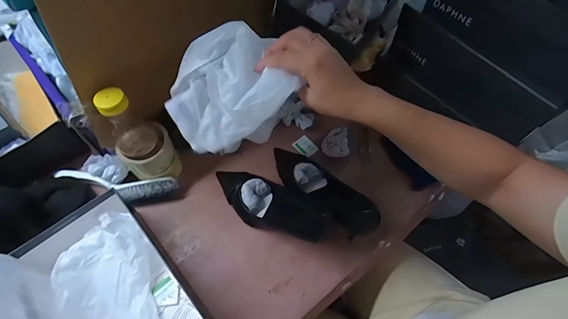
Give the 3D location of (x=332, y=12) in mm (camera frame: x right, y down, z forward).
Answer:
(78, -238, 493)

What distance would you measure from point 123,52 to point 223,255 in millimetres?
343

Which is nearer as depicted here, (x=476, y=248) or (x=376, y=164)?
(x=376, y=164)

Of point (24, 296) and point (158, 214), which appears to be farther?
point (158, 214)

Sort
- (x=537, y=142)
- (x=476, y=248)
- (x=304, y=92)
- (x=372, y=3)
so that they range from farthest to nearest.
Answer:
(x=476, y=248)
(x=537, y=142)
(x=372, y=3)
(x=304, y=92)

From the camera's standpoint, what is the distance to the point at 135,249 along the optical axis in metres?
0.43

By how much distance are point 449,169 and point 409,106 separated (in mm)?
87

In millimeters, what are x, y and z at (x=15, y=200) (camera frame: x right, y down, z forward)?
(-390, 60, 442)

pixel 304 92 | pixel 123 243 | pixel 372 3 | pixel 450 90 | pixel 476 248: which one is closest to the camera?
pixel 304 92

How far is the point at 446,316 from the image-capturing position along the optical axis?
430 millimetres

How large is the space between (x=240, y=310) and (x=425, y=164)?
1.098 ft

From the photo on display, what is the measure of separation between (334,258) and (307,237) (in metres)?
0.07

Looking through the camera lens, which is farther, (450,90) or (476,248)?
(476,248)

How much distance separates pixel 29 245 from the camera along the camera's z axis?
1.357 feet

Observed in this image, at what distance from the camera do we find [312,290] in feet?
1.53

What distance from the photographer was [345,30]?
0.49 metres

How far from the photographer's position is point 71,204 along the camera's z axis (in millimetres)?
495

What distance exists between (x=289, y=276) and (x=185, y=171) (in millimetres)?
277

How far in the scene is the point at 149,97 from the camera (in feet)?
1.58

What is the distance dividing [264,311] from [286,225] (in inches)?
5.15

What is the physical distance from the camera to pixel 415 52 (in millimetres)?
577

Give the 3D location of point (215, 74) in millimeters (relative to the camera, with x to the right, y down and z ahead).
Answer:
(-76, -95, 338)

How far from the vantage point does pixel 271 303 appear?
1.506 ft
